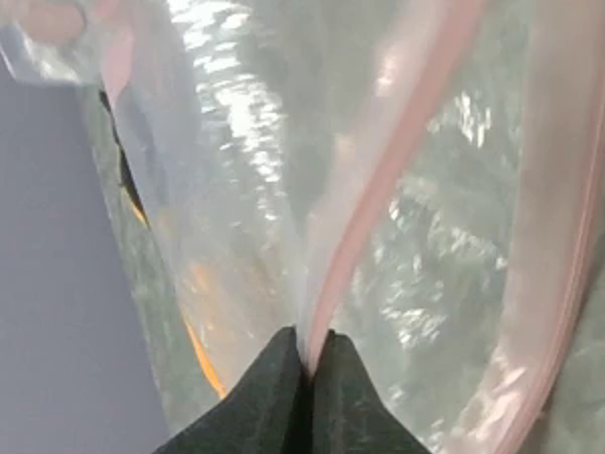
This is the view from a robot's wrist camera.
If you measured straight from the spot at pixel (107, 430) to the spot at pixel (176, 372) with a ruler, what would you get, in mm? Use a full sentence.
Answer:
Taking depth into account, the spot at pixel (107, 430) and the spot at pixel (176, 372) are 124 mm apart.
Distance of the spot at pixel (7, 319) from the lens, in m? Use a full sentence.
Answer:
Relative to the camera, the spot at pixel (7, 319) sits at a depth of 0.592 m.
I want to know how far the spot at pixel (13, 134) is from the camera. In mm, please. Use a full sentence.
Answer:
Measured from the camera, the spot at pixel (13, 134) is 624 mm away.
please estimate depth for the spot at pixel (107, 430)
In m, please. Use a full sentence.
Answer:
The spot at pixel (107, 430) has a depth from the camera of 0.595 m.
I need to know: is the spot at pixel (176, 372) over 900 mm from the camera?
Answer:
No
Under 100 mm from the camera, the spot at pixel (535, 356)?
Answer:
No
